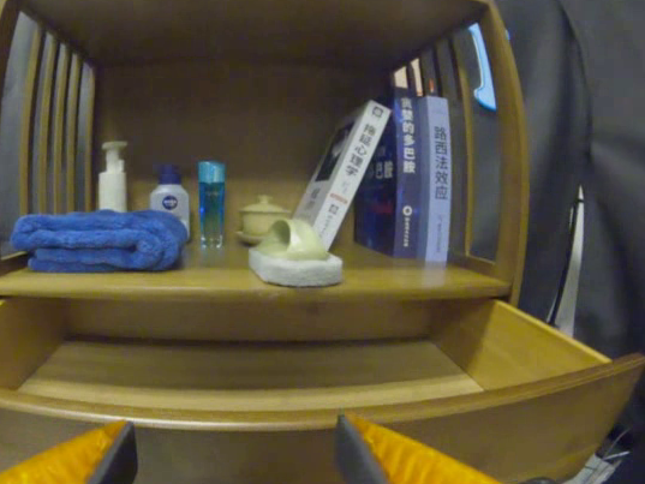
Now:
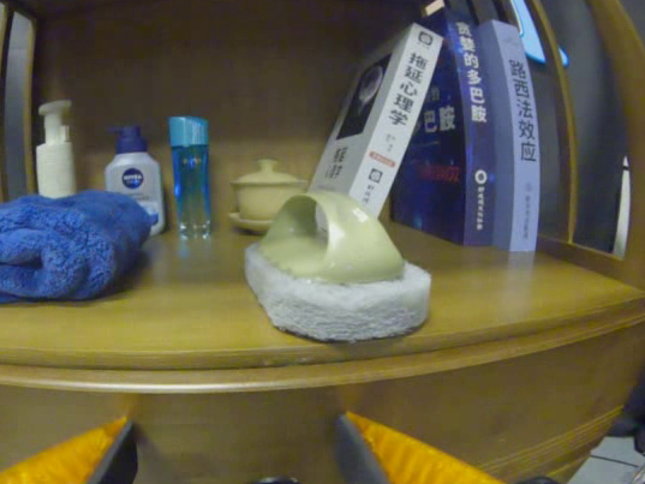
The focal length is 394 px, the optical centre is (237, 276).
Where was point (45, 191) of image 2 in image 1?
[106, 206]
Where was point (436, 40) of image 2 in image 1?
[385, 112]
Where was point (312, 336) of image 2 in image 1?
[280, 284]
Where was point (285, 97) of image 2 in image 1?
[280, 148]
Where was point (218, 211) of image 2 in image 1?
[228, 230]
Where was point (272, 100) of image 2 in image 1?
[270, 149]
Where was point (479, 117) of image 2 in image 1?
[409, 169]
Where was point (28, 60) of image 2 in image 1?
[91, 102]
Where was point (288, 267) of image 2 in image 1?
[271, 254]
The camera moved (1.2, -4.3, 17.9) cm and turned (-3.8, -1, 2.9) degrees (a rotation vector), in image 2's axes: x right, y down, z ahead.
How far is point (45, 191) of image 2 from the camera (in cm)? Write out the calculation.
Same point in image 1: (106, 206)
Lens distortion: too large to triangulate
Estimated depth ≈ 39.4 cm
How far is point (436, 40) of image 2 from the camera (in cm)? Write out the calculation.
Same point in image 1: (385, 112)
Lens distortion: too large to triangulate
Estimated depth ≈ 26.5 cm
